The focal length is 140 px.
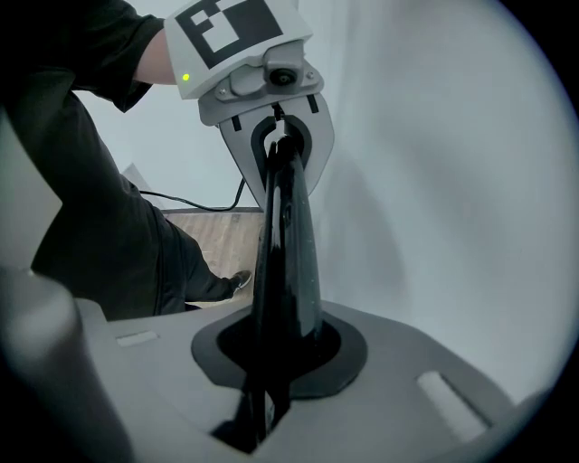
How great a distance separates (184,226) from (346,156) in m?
1.702

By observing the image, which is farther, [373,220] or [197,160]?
[197,160]

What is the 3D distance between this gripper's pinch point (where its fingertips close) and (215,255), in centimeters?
126.0

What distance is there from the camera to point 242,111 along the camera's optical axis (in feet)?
0.263

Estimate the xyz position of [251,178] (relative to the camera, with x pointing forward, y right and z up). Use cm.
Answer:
(11.2, -3.1, 4.4)

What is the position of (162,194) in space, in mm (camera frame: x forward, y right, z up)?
(1169, -1370, 381)

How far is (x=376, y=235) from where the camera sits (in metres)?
0.241

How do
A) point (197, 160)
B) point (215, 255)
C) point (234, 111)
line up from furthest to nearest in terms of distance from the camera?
point (215, 255)
point (197, 160)
point (234, 111)

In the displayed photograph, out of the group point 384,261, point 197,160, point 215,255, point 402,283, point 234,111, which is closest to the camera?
point 234,111

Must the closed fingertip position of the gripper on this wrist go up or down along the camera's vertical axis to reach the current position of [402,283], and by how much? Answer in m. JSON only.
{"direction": "down", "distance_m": 0.032}

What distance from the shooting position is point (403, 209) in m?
0.177

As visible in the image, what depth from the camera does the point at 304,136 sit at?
0.318 ft

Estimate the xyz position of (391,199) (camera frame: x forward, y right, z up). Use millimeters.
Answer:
(202, 182, 53)

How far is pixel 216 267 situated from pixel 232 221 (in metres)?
0.504

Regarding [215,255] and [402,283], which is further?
[215,255]

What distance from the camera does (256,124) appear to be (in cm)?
8.9

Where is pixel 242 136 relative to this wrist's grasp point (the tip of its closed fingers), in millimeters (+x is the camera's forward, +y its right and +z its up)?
(-13, -28, 128)

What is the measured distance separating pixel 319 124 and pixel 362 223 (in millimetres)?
256

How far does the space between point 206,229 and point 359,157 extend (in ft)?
4.843

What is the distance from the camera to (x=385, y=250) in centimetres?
21.5

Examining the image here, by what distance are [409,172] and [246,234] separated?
4.172ft

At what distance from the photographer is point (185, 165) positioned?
0.944 m

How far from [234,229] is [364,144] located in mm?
1288

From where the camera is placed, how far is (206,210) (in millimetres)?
1398

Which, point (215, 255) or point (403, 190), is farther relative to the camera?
point (215, 255)

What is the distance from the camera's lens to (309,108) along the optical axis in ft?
0.270

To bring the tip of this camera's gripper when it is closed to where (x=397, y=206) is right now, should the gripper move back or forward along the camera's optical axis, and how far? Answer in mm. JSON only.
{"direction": "forward", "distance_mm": 83}
